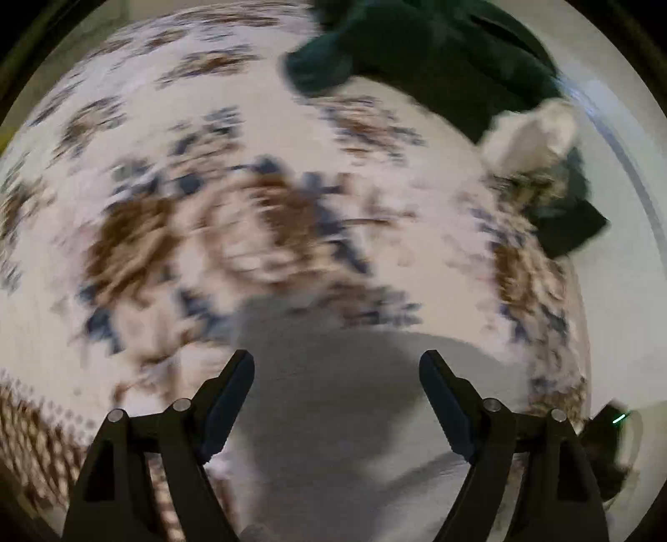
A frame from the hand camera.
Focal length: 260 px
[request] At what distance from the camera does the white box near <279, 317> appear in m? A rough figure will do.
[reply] I can't spot any white box.
[request] Find a blurred floral bedspread and give the pixel.
[reply] <175, 233>
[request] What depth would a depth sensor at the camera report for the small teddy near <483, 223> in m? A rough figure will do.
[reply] I can't see the small teddy here.
